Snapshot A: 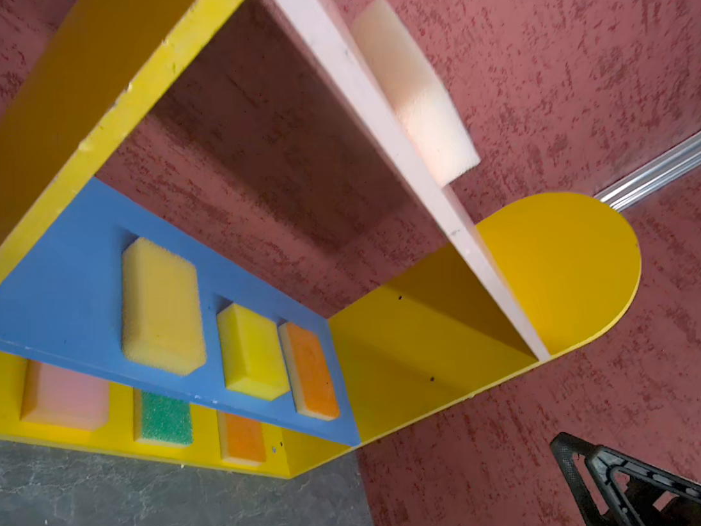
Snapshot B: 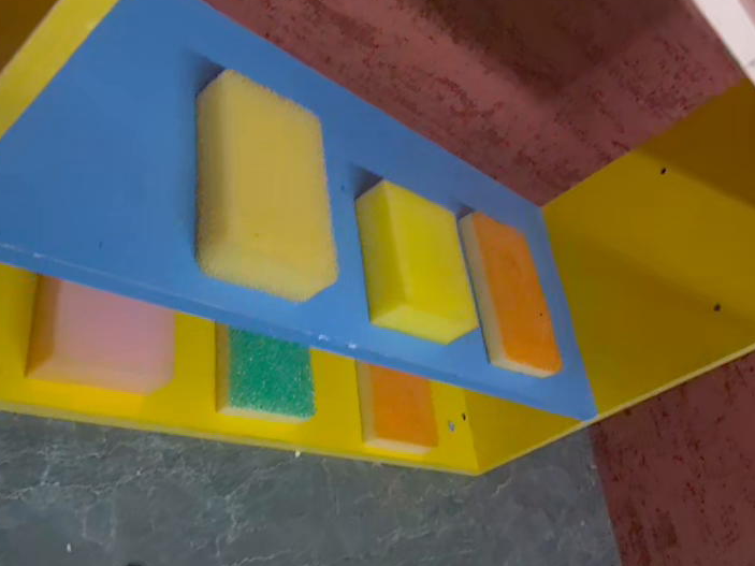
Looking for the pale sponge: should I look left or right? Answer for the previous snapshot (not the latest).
left

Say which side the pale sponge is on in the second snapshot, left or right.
left

